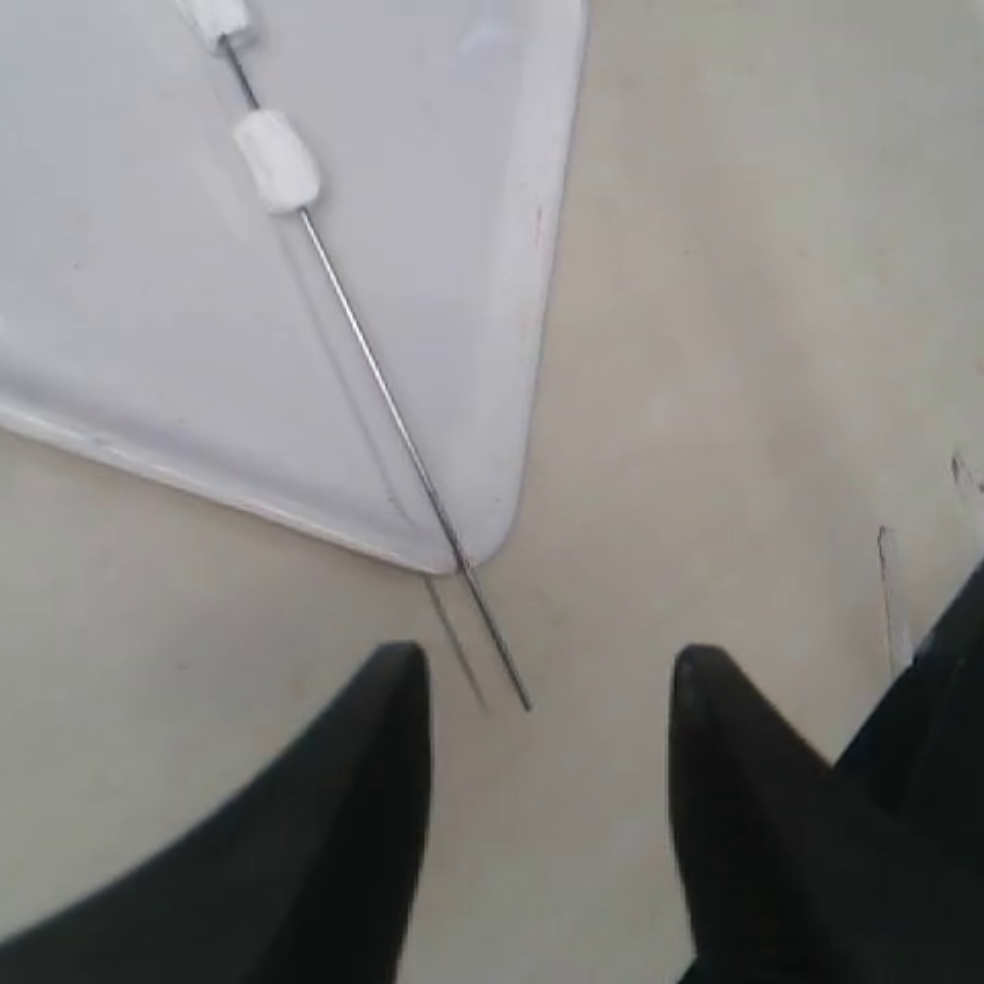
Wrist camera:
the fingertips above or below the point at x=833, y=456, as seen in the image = below
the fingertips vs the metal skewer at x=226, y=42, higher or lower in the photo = lower
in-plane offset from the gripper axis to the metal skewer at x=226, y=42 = 9.1 cm left; 7.8 cm up
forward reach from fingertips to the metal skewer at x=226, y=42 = 20.7 cm
